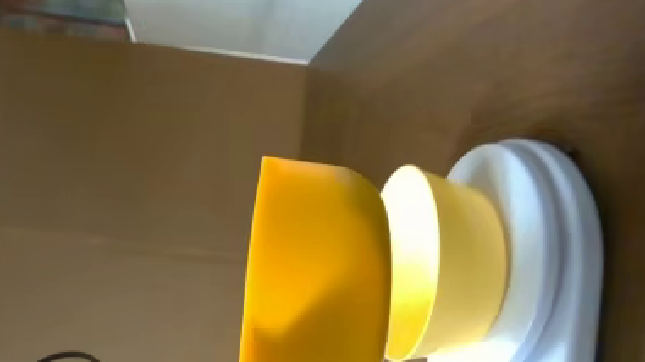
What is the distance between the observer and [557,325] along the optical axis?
29.1cm

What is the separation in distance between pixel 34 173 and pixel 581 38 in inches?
38.83

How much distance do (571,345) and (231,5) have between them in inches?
28.98

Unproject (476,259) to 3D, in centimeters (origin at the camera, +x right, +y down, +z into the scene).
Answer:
(8.0, 4.2, 30.0)

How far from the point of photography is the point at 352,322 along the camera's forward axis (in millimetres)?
107

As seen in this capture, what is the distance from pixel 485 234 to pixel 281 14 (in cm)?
67.5

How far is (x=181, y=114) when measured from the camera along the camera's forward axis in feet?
3.597

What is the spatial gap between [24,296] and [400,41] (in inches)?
33.55

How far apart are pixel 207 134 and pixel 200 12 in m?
0.271

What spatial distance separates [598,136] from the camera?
32.1 centimetres

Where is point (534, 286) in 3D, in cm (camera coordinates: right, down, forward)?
(10.7, 5.4, 29.4)

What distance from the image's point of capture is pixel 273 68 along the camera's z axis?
3.767ft

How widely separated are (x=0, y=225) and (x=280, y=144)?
0.581 meters

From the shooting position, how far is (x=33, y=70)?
1.032m

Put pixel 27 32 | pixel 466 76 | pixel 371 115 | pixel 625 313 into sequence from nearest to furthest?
pixel 625 313 → pixel 466 76 → pixel 371 115 → pixel 27 32

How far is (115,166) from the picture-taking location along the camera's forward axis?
1.059 m

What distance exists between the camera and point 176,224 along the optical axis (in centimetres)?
108.4

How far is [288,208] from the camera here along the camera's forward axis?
0.374 ft

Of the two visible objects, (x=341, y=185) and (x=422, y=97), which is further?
(x=422, y=97)

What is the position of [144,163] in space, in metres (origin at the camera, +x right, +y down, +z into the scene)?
(-0.357, -0.036, 1.073)

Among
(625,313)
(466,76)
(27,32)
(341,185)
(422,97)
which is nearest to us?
(341,185)

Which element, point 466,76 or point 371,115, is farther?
point 371,115

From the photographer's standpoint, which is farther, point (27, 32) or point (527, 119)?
point (27, 32)
